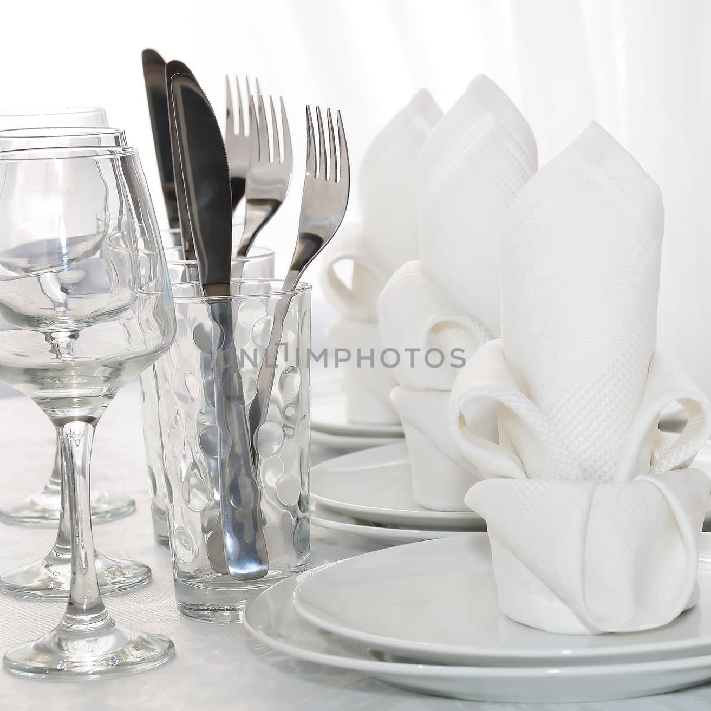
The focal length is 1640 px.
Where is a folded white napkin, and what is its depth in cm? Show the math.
Position in the image: (585, 408)
Endpoints: (575, 141), (592, 630)
Span in pixels = sqrt((592 - 575)^2 + (630 - 141)^2) = 489 px
Real span ≈ 18.1 cm
Depth = focal length * real span / span in pixels = 1640 * 18.1 / 489 = 60.7 cm
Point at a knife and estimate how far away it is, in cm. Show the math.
Position in the image: (215, 283)
Endpoints: (184, 65), (250, 578)
Span in pixels = sqrt((250 - 184)^2 + (578 - 65)^2) = 517 px
Real span ≈ 21.2 cm
Depth = focal length * real span / span in pixels = 1640 * 21.2 / 517 = 67.2 cm
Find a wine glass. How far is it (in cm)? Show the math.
Position in the image: (67, 345)
Endpoints: (54, 151), (89, 674)
Span in pixels = sqrt((89 - 54)^2 + (674 - 151)^2) = 524 px
Real span ≈ 19.7 cm
Depth = focal length * real span / span in pixels = 1640 * 19.7 / 524 = 61.7 cm
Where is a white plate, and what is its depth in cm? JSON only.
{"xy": [398, 504], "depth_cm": 77.1}
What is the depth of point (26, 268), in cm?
61.6
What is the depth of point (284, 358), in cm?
68.2
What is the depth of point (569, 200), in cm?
61.2
